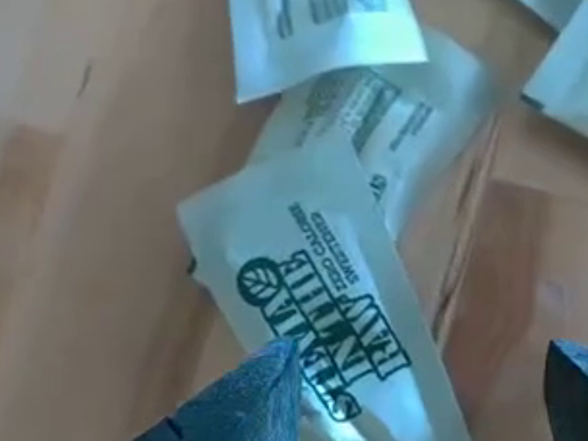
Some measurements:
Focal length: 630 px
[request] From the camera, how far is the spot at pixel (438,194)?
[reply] 117 mm
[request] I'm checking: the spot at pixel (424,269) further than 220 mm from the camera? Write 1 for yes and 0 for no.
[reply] 0
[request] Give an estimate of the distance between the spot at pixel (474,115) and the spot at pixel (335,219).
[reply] 33 mm
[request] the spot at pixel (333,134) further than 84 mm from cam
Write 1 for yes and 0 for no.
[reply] 1
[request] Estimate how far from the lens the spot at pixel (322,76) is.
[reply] 124 mm
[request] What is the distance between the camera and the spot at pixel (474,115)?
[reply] 117 mm
